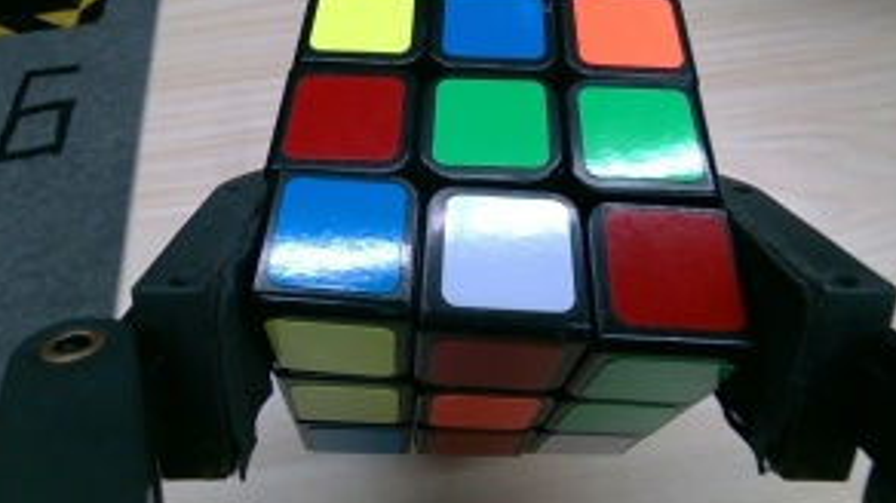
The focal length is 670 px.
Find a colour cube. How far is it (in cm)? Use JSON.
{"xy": [495, 302], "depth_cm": 6.9}
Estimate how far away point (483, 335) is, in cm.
6.9
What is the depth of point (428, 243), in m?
0.072
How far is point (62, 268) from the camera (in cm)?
93.1
